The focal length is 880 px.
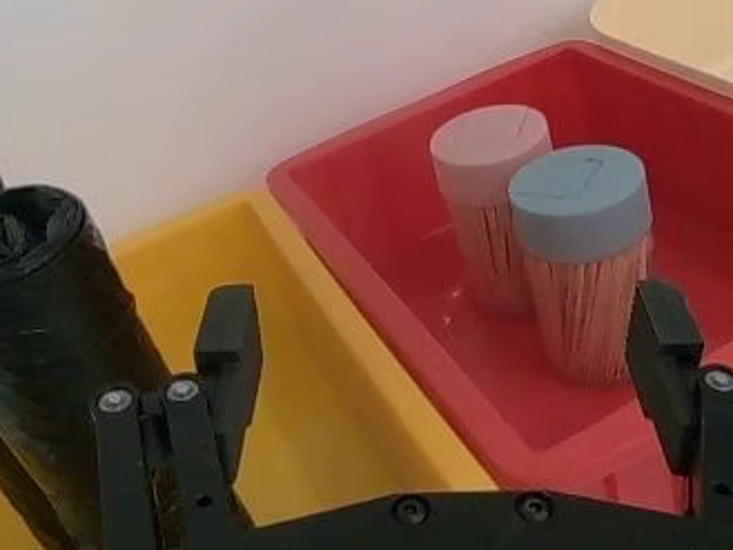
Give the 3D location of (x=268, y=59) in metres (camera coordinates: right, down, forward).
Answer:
(-0.049, -0.108, 0.439)

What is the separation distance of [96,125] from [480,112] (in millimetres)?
177

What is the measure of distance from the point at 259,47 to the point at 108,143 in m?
0.086

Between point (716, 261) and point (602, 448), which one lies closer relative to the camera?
point (602, 448)

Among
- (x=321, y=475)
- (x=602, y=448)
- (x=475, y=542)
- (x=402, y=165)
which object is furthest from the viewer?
(x=402, y=165)

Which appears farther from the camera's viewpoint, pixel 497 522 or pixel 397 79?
pixel 397 79

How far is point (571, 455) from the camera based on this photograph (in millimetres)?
239

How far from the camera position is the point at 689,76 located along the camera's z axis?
391 millimetres

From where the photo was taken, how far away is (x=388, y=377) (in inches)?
11.26

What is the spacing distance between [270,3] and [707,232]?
238 millimetres

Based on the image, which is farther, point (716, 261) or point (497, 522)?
point (716, 261)

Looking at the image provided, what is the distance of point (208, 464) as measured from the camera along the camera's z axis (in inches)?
5.60

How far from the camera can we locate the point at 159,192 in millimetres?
438

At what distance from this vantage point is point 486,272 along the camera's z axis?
0.385 meters

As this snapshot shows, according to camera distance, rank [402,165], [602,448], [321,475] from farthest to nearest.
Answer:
1. [402,165]
2. [321,475]
3. [602,448]

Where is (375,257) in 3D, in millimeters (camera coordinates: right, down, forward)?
(5, -9, 449)

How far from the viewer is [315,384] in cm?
38.6

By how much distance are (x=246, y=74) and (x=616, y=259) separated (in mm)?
218

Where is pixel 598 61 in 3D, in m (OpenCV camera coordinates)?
(0.118, -0.109, 0.436)

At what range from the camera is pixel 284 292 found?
0.394 metres

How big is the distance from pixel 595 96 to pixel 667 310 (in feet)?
1.018

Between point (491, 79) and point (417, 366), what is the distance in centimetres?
21.3

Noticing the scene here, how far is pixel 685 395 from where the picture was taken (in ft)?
0.493
